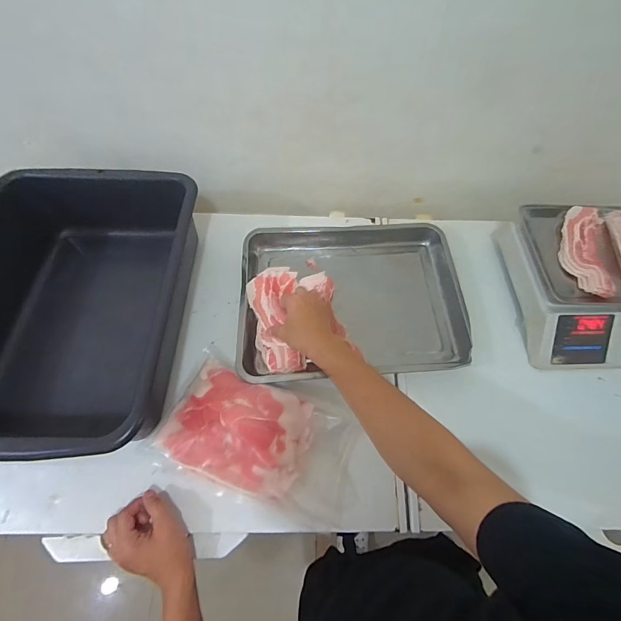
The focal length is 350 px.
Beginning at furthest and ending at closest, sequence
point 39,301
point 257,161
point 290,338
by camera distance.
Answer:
point 257,161
point 39,301
point 290,338

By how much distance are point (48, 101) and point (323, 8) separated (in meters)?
0.574

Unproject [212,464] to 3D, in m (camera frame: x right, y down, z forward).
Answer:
(-0.151, 0.239, 0.558)

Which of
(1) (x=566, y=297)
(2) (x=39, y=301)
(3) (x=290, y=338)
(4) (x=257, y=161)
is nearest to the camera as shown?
(3) (x=290, y=338)

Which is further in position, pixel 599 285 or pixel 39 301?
pixel 39 301

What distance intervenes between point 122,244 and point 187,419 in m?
0.457

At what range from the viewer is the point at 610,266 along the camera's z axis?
635 mm

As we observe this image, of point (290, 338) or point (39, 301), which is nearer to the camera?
point (290, 338)

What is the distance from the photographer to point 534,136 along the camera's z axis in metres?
0.767

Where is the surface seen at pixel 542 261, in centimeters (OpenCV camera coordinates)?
(44.8, -9.5, 64.7)

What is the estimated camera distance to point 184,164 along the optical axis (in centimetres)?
83.7

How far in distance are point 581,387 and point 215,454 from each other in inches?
26.90

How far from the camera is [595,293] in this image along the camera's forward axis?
0.600m

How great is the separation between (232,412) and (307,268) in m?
0.356

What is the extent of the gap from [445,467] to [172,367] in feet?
1.621

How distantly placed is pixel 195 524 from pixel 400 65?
95.7cm

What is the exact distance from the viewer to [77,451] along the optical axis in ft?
1.582

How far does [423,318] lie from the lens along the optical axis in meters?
0.713

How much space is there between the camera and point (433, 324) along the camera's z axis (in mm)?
701

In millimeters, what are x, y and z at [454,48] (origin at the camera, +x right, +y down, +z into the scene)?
(305, -551, 713)

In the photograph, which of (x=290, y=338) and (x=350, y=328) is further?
(x=350, y=328)

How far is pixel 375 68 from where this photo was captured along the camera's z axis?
0.736 m

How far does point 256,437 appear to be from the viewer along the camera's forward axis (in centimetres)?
55.5
